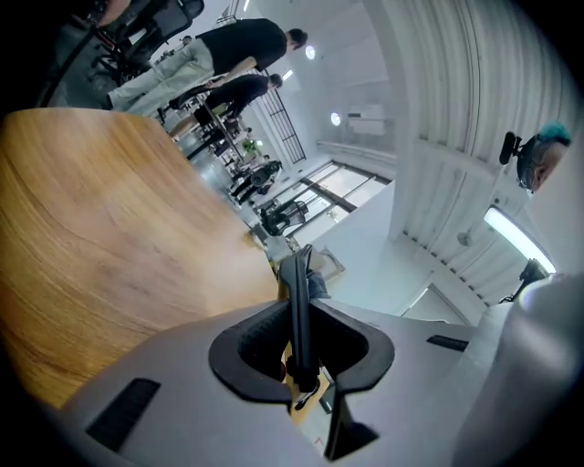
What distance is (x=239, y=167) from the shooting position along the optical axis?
4.860m

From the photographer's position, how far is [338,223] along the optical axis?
341.6 centimetres

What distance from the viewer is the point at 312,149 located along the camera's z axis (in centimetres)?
617.9

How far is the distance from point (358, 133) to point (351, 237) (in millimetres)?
4170

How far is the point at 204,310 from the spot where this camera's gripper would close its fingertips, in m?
0.252

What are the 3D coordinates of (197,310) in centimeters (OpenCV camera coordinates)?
(-19.1, 15.5, 21.1)

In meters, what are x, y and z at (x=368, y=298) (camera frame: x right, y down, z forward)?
(1.287, 1.222, 2.159)

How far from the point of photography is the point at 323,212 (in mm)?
4261

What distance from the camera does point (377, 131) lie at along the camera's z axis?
358.7 centimetres

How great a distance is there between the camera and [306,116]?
199.67 inches

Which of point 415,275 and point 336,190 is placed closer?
point 415,275

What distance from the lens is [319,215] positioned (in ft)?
13.980

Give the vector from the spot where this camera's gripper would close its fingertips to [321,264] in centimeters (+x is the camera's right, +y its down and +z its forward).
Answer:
(51.4, 63.3, 265.1)

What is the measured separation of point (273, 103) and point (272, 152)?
2.085 metres

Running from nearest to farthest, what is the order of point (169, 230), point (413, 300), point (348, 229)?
point (169, 230) → point (413, 300) → point (348, 229)

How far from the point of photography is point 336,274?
2.574 m

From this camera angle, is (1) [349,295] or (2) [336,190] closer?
(1) [349,295]

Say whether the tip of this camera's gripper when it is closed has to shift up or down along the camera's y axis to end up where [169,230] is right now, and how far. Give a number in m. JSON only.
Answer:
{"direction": "up", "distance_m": 0.055}

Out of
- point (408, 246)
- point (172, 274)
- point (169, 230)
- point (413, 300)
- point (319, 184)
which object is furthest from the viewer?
point (319, 184)

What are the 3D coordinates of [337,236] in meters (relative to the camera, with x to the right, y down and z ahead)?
(0.971, 0.141, 3.191)

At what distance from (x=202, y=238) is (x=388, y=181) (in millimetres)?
5291

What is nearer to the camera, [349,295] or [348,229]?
[349,295]

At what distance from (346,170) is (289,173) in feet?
8.075

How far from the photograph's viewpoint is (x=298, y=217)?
2552mm

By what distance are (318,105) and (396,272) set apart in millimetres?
6665

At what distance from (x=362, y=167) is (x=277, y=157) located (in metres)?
3.650

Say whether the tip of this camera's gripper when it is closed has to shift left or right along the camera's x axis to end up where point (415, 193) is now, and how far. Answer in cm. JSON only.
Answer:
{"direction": "right", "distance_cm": 179.9}
